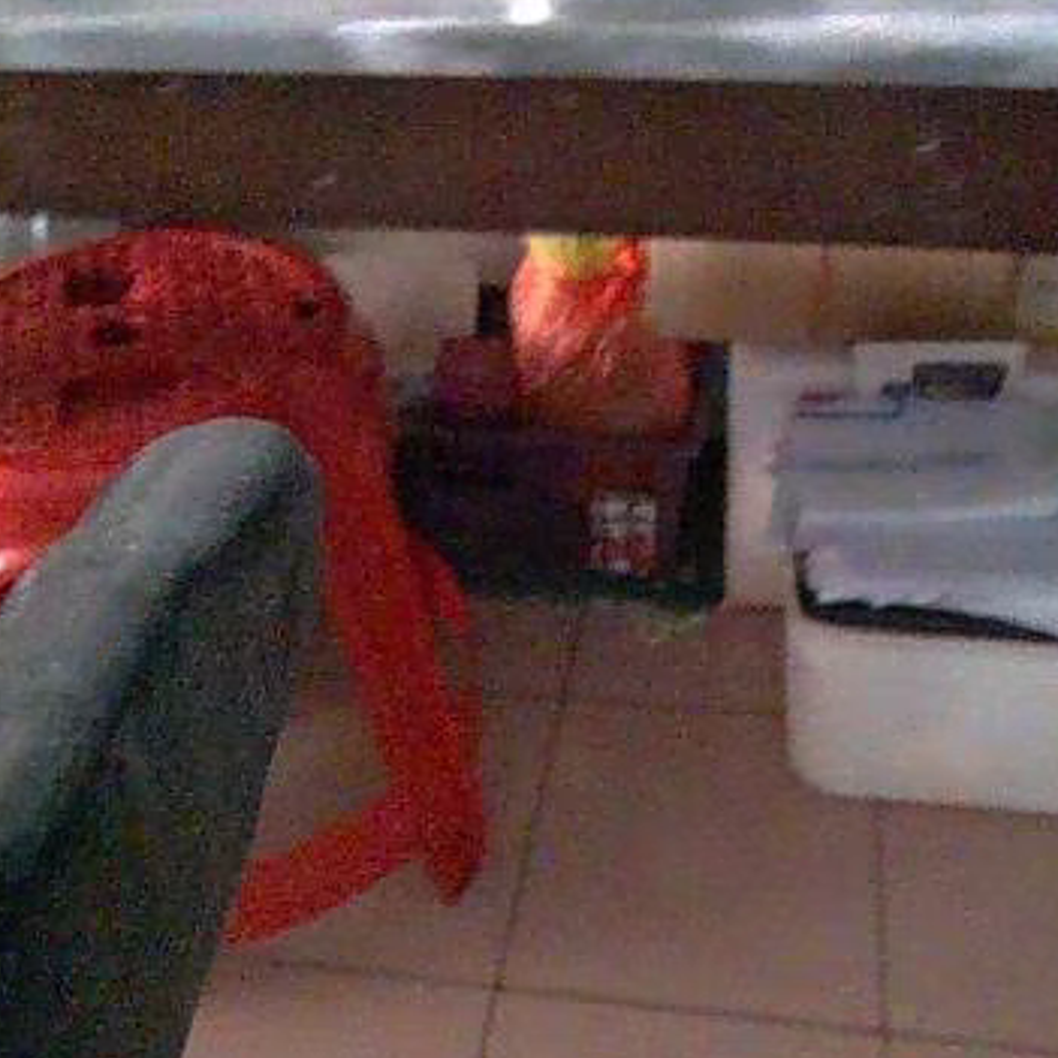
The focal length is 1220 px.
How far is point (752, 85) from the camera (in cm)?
41.6
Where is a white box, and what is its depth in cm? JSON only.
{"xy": [905, 718], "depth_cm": 92.1}
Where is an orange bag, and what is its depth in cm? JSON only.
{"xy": [598, 366], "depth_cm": 107.8}
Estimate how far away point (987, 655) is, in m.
0.860
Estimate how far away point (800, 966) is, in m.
0.888
